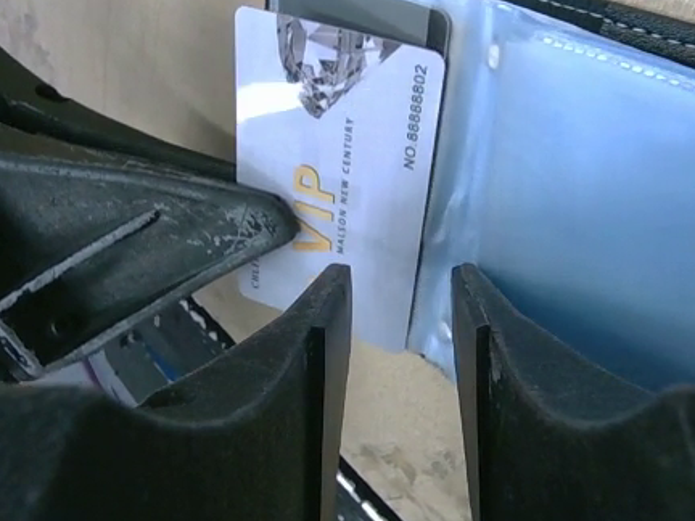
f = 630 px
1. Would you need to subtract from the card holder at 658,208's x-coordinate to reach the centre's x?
Yes.
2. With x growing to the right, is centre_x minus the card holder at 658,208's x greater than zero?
No.
